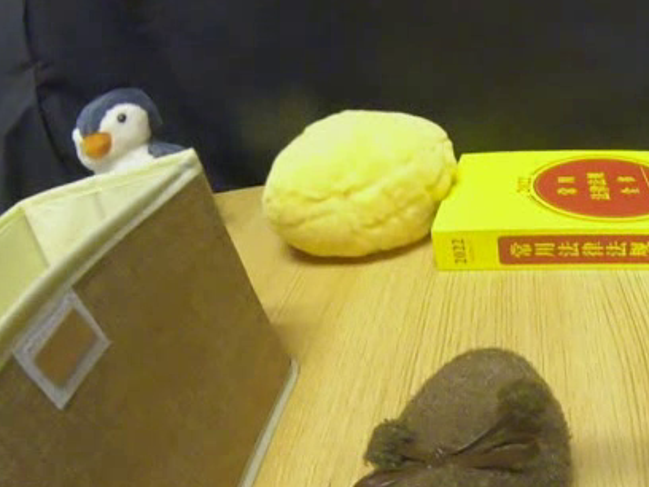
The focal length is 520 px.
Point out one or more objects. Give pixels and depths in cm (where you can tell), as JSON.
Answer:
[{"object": "yellow book", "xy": [598, 209], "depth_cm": 37.1}, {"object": "storage box", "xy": [73, 427]}, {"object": "yellow bread-shaped cushion", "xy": [360, 183], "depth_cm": 40.5}, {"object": "penguin plush", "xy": [115, 129]}]

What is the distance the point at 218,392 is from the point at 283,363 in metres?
0.074

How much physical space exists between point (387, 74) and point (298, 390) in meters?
0.491

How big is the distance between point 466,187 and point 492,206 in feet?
0.170

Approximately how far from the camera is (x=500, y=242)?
0.381 meters

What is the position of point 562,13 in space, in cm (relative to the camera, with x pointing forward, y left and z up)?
(52.6, -24.1, 32.8)

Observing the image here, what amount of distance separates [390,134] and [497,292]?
6.71 inches

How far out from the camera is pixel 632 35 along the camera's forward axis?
0.505 metres

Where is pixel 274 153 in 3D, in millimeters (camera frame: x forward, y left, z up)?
(791, 84, 154)

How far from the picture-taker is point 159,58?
779 mm

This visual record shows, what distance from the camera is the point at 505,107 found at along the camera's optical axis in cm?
61.7

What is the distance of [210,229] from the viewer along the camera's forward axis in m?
0.278

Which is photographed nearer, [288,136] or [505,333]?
[505,333]

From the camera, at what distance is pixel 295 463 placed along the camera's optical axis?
27.3cm

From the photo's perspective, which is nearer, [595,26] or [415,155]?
[415,155]

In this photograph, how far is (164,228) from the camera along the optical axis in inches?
9.65

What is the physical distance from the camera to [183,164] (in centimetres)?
26.6

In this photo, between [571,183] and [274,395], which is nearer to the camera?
[274,395]
